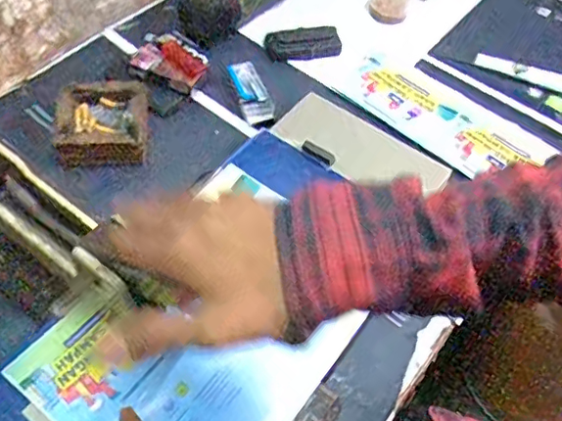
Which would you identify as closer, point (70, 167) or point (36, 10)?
point (70, 167)

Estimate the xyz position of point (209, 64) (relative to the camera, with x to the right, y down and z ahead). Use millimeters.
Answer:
(-96, -195, 747)

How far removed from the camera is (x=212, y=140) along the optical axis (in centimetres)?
69.2

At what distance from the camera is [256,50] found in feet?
2.545

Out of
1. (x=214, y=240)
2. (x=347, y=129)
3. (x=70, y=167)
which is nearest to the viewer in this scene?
(x=214, y=240)

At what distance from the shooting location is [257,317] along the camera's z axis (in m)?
0.257

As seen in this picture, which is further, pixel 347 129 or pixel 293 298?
pixel 347 129

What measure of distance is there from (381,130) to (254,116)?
16.2 cm

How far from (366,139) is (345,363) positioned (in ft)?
0.939

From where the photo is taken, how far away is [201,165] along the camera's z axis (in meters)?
0.666

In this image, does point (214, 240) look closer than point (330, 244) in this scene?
No

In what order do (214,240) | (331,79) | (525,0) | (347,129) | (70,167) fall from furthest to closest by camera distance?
(525,0) > (331,79) > (347,129) > (70,167) > (214,240)

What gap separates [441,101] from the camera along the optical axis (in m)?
0.758

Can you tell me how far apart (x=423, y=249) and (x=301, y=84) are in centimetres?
52.8

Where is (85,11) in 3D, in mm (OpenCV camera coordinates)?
(-271, -276, 778)

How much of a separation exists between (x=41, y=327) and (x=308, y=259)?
0.354 meters

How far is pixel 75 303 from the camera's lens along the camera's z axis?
52.2 centimetres

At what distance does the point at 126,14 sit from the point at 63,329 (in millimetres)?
519

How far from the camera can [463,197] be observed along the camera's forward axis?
10.61 inches

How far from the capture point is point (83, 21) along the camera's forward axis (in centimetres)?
78.3

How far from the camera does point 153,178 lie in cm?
64.1

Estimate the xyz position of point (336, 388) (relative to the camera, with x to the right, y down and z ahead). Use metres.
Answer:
(0.053, 0.169, 0.535)
